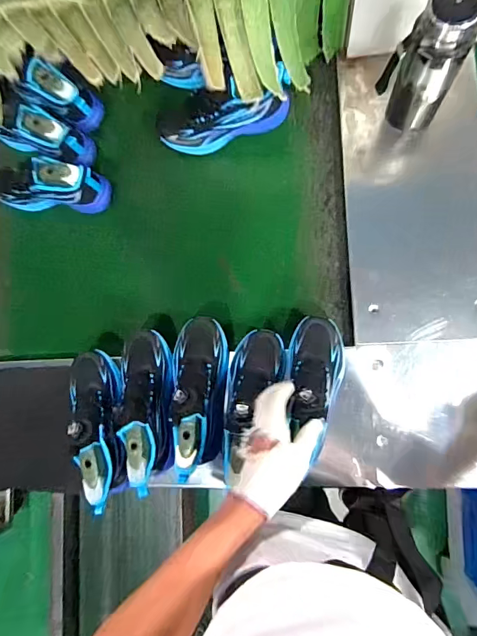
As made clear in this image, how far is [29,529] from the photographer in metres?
1.448

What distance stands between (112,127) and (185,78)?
0.583 ft

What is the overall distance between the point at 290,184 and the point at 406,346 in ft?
1.209

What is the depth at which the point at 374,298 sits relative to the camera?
72.5 centimetres

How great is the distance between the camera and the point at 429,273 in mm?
708

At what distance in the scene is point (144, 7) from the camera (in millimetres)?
654

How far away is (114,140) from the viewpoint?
2.815 feet

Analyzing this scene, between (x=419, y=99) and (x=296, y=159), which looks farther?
(x=296, y=159)

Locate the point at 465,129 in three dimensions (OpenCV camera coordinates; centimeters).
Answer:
(40.6, -33.7, 74.7)

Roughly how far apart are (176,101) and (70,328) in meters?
0.586

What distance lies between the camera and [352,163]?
0.757 meters

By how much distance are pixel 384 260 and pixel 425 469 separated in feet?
1.167

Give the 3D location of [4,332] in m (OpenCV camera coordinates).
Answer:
(-0.506, 0.032, 0.901)

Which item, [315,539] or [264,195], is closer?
[315,539]

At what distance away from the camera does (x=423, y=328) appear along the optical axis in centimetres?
71.1

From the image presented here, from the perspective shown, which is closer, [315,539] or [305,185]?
[315,539]

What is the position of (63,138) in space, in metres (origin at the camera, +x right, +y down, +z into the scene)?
(-0.316, -0.324, 0.753)

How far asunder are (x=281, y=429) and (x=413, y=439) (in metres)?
0.293

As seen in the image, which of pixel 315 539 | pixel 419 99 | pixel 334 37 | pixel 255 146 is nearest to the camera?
pixel 315 539

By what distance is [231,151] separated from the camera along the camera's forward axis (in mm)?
838

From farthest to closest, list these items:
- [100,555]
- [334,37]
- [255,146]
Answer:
[100,555] > [255,146] > [334,37]

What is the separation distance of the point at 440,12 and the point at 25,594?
1939 millimetres

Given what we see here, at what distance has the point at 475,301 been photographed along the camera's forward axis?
69.6cm
